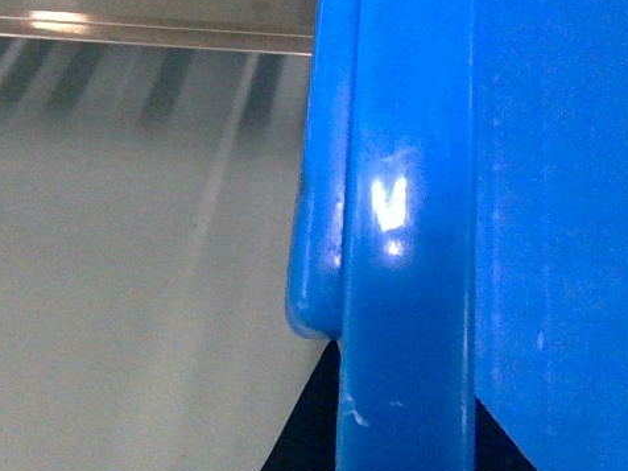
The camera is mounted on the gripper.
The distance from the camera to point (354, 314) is 63 mm.
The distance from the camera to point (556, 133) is 223 mm.
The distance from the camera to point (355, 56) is 70 mm.
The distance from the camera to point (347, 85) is 71 mm.
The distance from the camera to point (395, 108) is 67 mm.
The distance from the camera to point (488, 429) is 70 mm.
